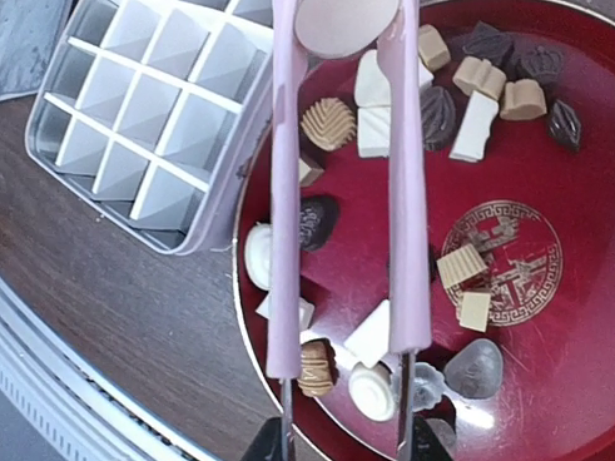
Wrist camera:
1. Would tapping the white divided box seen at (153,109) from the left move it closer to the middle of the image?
yes
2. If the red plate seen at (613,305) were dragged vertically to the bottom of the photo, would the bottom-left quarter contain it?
no
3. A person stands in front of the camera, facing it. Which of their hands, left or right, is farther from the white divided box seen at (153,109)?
left
